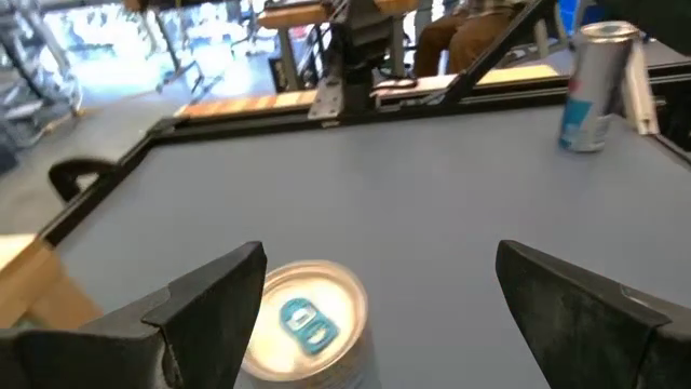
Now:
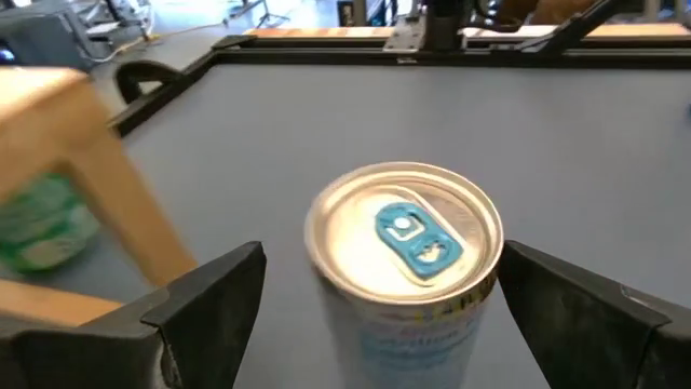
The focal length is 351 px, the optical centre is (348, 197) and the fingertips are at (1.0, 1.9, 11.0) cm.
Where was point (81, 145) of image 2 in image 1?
[42, 293]
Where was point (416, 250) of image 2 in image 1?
[307, 334]
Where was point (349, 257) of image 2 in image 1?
[264, 350]
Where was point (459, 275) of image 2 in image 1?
[337, 346]
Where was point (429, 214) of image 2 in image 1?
[316, 304]
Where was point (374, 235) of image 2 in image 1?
[278, 328]
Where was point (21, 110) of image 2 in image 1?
out of view
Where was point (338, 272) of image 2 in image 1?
[259, 365]
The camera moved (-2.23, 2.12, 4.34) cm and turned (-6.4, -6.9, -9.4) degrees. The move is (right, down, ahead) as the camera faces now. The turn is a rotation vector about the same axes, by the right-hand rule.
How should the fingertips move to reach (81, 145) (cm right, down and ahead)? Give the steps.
Match in image 1: (42, 293)
Lens distortion: small
With the camera's turn undone = (42, 293) rotated by (6.4, 6.9, 9.4) degrees = (106, 203)
Shift in y = 203 - 145 = 58 px
Pixels from centre = 203 - 197 = 6 px
Depth = (focal length * move down - pixels from centre * move ahead) / shift = (351 * 2.12 - 6 * 4.34) / 58 = (744.12 - 26.04) / 58 = 718.08 / 58 = 12.4 cm
Right of the camera: about -9.6 cm
Down from the camera: about -1.9 cm
From the fingertips = (right, down, depth) - fingertips = (-9.6, -1.9, 12.4) - (1.0, 1.9, 11.0) = (-10.6, -3.8, 1.4) cm
If I closed now, would that point be between the fingertips? no
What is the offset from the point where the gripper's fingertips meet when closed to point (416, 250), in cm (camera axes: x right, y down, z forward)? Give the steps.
Match in image 1: (307, 334)
Lens distortion: small
With the camera's turn undone = (307, 334) rotated by (6.4, 6.9, 9.4) degrees = (332, 285)
Shift in x = 332 - 416 = -84 px
Pixels from centre = 332 - 348 = -16 px
Depth = (focal length * move right - pixels from centre * move ahead) / shift = (351 * (-2.23) - (-16) * 4.34) / (-84) = (-782.73 - (-69.44)) / (-84) = -713.29 / (-84) = 8.5 cm
Right of the camera = (x - centre x) * depth / focal length = (416 - 348) * 8.5 / 351 = 1.6 cm
Down from the camera = (y - centre y) * depth / focal length = (250 - 197) * 8.5 / 351 = 1.3 cm
From the fingertips = (right, down, depth) - fingertips = (1.6, 1.3, 8.5) - (1.0, 1.9, 11.0) = (0.6, -0.6, -2.5) cm
If I closed now, would that point be between the fingertips? maybe
